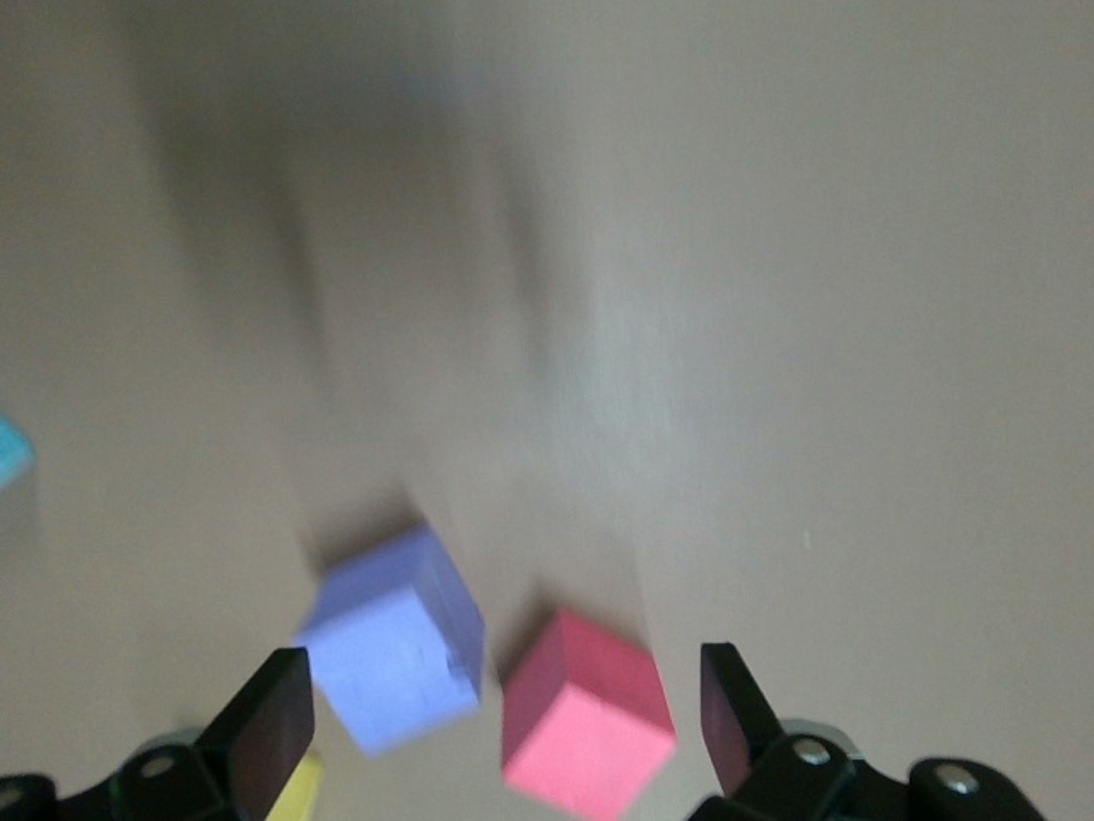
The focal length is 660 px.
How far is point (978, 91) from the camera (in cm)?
27.7
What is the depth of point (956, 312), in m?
0.30
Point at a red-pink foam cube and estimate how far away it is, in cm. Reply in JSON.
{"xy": [587, 722], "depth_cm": 29.4}
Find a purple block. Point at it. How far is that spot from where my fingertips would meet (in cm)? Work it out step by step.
Where the fingertips would meet: pixel (507, 654), depth ≈ 16.4 cm
Purple block: pixel (394, 633), depth ≈ 27.5 cm
Ahead = object depth − fingertip depth = 27.5 − 16.4 = 11.1 cm
Right of the fingertips ≈ -5.5 cm
Down from the fingertips ≈ 3.2 cm
Distance = √(ahead² + right² + down²) = √(11.1² + (-5.5)² + 3.2²) = 12.8 cm
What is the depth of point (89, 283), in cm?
27.9
